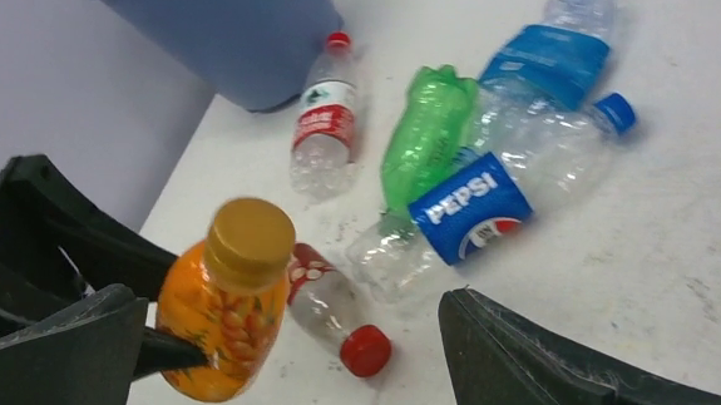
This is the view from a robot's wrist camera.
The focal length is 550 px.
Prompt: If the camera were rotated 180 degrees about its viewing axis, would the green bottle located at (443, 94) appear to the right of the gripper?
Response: no

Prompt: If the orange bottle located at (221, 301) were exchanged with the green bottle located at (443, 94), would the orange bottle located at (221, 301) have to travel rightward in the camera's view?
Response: yes

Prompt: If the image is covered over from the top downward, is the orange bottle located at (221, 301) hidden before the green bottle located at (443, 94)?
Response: no

